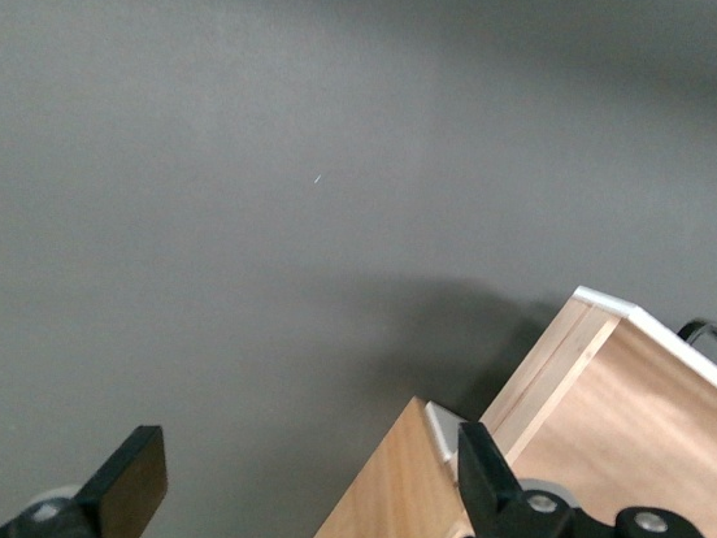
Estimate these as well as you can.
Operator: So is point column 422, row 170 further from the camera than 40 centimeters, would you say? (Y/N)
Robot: Y.
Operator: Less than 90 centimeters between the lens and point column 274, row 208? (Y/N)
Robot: Y.
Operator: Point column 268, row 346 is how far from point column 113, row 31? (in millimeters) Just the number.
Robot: 340
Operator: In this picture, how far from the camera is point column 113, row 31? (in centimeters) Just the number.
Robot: 46.2
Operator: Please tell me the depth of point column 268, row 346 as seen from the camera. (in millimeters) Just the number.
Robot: 532
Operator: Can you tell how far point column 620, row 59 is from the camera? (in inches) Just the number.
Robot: 19.1
